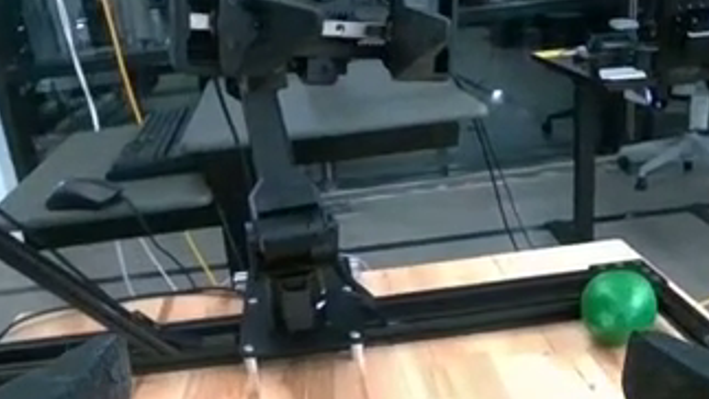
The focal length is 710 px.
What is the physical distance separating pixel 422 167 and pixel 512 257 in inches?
114.41

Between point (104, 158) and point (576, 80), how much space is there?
5.807 ft

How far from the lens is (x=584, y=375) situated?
0.627 meters

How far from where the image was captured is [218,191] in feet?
3.426

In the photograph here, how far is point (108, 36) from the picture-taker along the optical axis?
11.423 feet

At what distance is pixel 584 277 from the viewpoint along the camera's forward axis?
777mm

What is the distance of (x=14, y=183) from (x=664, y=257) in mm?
2979

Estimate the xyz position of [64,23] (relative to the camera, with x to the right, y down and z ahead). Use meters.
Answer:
(-1.412, -0.859, 3.441)

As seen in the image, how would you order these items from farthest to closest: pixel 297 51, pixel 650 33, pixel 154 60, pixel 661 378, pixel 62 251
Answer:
pixel 154 60, pixel 650 33, pixel 62 251, pixel 297 51, pixel 661 378

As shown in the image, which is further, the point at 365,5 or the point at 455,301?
the point at 455,301

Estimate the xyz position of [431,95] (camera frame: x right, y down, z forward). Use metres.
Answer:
(0.122, -0.167, 1.168)

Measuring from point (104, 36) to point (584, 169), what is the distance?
7.656 feet

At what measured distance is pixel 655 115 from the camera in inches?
141.93

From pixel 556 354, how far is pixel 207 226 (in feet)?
1.902

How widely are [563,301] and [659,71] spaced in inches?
70.65

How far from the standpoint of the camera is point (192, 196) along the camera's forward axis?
1059mm

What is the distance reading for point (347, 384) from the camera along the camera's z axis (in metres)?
0.649

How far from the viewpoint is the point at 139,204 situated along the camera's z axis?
3.408 ft

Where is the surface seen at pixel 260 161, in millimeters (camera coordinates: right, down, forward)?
(-93, -37, 697)

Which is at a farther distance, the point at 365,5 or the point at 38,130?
the point at 38,130

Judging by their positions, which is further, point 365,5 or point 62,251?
point 62,251

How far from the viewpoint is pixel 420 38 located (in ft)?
1.520

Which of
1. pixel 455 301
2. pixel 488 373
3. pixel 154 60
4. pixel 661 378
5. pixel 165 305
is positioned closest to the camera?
pixel 661 378
